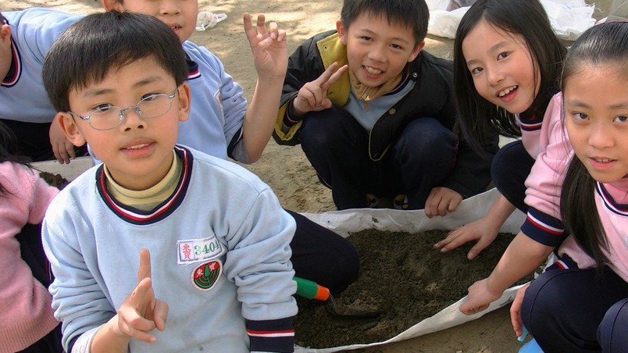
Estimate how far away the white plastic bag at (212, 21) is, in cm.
446.9
